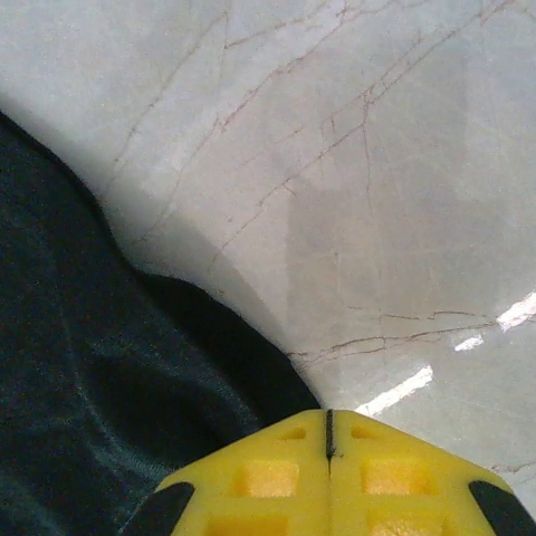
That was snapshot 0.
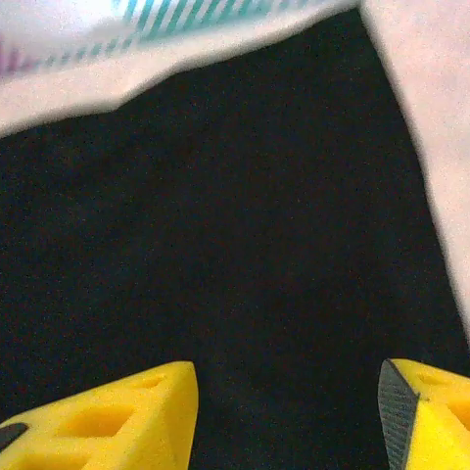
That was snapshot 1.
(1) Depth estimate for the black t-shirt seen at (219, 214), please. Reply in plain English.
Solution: 8.3 inches or so.
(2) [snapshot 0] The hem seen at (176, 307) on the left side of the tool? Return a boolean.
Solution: True
